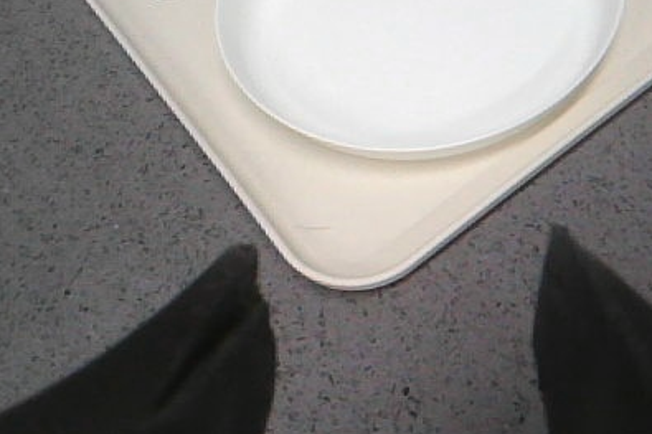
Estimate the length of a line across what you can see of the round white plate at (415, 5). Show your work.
Physical size: about 18.0 cm
Opposite edges: (217, 5), (621, 5)
Size in pixels = 621 - 217 = 404 px
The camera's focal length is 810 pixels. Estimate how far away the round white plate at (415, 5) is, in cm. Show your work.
Distance = focal length * physical size / size in pixels = 810 * 18.0 / 404 = 36.1 cm
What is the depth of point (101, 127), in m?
0.361
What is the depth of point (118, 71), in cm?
38.0
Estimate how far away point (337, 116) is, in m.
0.343
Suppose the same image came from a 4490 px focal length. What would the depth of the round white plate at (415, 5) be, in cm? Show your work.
Distance = focal length * physical size / size in pixels = 4490 * 18.0 / 404 = 200.0 cm
